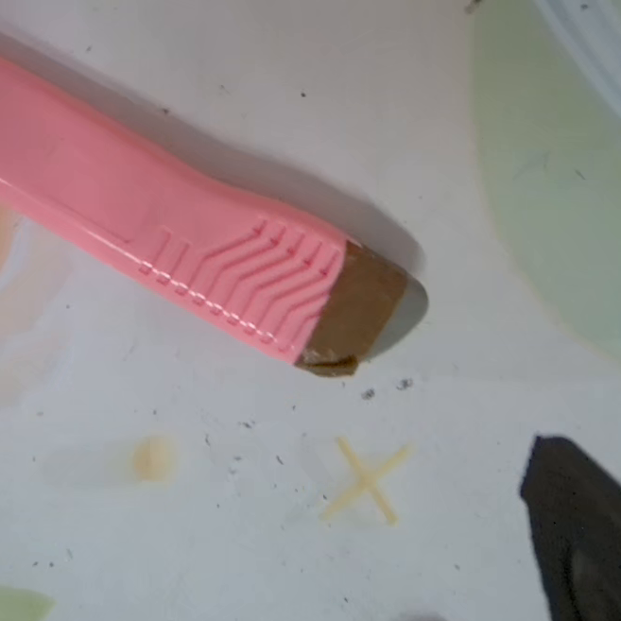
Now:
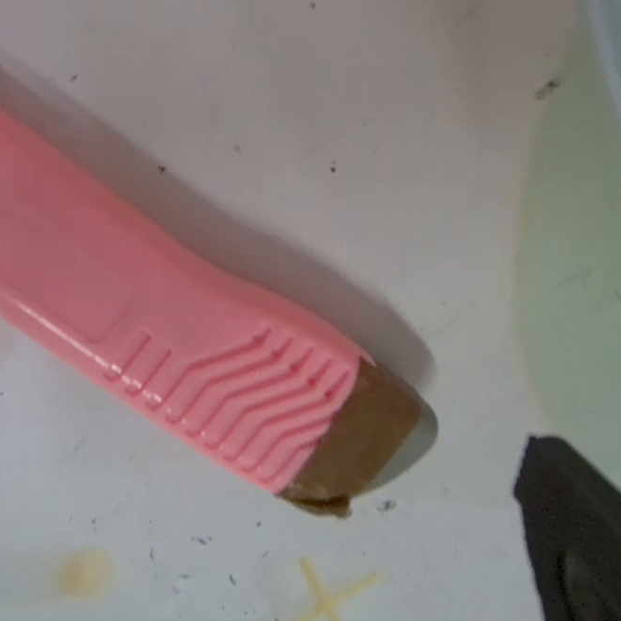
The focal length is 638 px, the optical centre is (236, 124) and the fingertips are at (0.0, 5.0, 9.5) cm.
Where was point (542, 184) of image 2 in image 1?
[486, 85]
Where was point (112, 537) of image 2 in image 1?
[171, 425]
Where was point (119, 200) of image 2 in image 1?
[133, 134]
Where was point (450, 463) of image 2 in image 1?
[451, 340]
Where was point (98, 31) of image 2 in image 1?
[102, 11]
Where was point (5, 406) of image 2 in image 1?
[72, 317]
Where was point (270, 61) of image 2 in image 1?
[238, 15]
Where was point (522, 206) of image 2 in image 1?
[473, 106]
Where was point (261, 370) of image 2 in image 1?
[264, 255]
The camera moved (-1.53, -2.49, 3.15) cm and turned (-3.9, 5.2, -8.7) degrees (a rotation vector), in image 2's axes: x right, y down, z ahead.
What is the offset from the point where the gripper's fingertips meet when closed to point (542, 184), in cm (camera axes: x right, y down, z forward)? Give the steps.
Match in image 1: (486, 85)
Lens distortion: small
Corrected for the turn = (486, 85) rotated by (3.9, -5.2, 8.7) degrees = (429, 76)
Parallax in x = 429 − 542 = -113 px
Pixels from centre = 429 − 236 = 193 px
Depth = (focal length × move right − pixels from centre × move ahead) / parallax = (638 × (-1.53) − 193 × 3.15) / (-113) = (-976.14 − 607.95) / (-113) = -1584.09 / (-113) = 14.0 cm
Right of the camera = (x − centre x) × depth / focal length = (542 − 236) × 14.0 / 638 = 6.7 cm
Down from the camera = (y − centre y) × depth / focal length = (184 − 124) × 14.0 / 638 = 1.3 cm
From the fingertips = (right, down, depth) − fingertips = (6.7, 1.3, 14.0) − (0.0, 5.0, 9.5) = (6.7, -3.7, 4.5) cm
Between the fingers? no
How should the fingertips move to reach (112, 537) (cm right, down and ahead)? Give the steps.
Match in image 1: (171, 425)
Lens distortion: small
Corrected for the turn = (171, 425) rotated by (3.9, -5.2, 8.7) degrees = (73, 361)
Parallax in y = 361 − 537 = -176 px
Pixels from centre = 361 − 124 = 237 px
Depth = (focal length × move down − pixels from centre × move ahead) / parallax = (638 × (-2.49) − 237 × 3.15) / (-176) = (-1588.62 − 746.55) / (-176) = -2335.17 / (-176) = 13.3 cm
Right of the camera ≈ -2.6 cm
Down from the camera ≈ 8.1 cm
From the fingertips = (right, down, depth) − fingertips = (-2.6, 8.1, 13.3) − (0.0, 5.0, 9.5) = (-2.6, 3.1, 3.8) cm
Between the fingers? no
